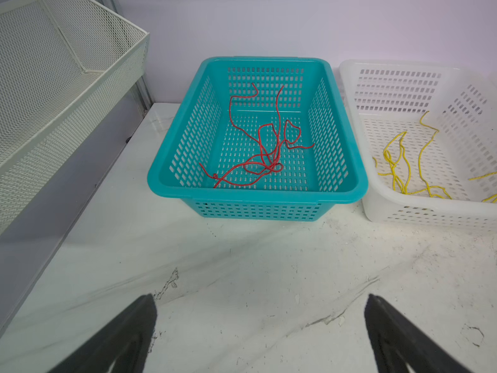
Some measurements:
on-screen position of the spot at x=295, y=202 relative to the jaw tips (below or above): Above
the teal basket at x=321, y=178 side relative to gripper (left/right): Right
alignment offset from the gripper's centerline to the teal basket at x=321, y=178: Right by 0.101 metres; down by 0.058 metres
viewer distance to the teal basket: 0.351 metres
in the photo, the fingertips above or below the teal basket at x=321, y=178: Below
